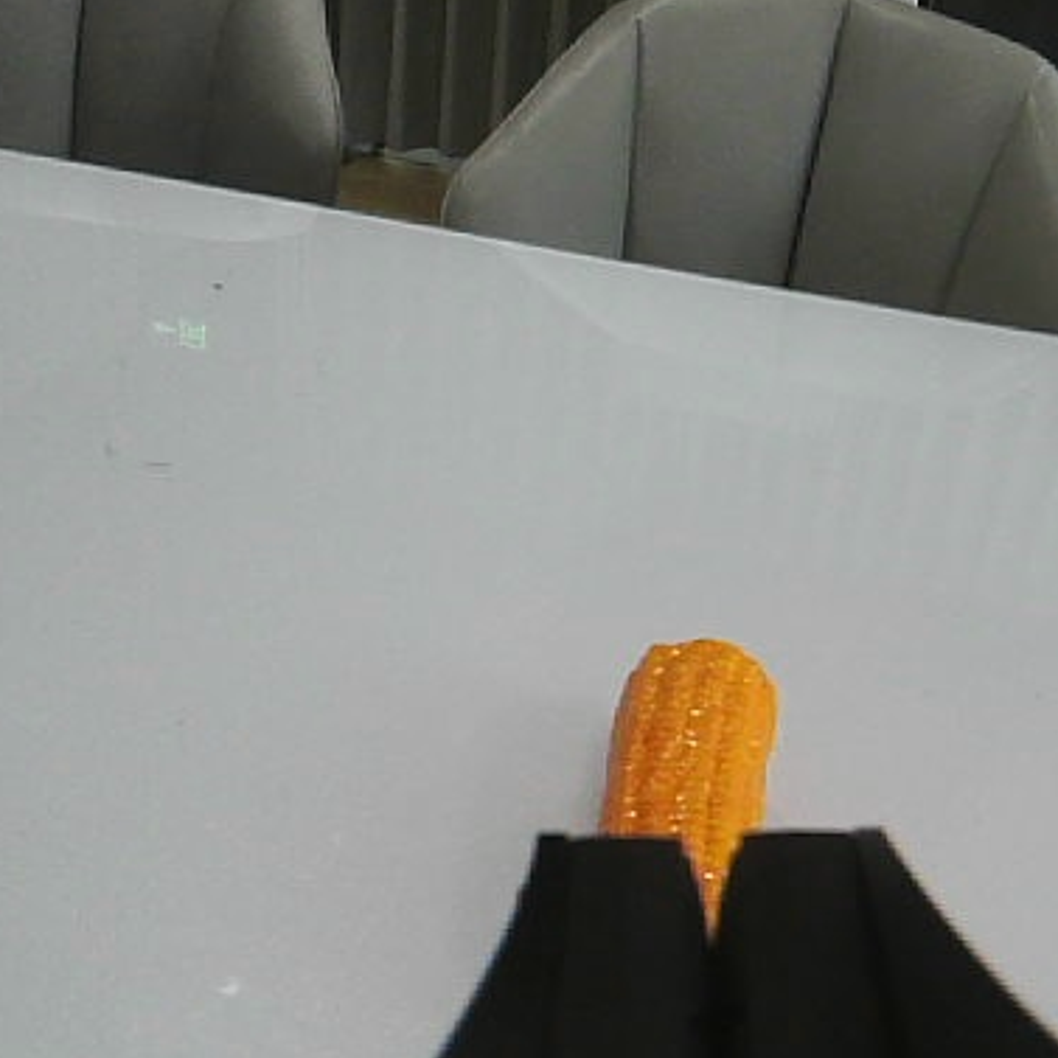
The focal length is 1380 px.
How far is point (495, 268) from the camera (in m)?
0.836
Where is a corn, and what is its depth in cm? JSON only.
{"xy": [694, 708], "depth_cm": 38.1}
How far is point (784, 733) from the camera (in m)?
0.448
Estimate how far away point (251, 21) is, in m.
1.092
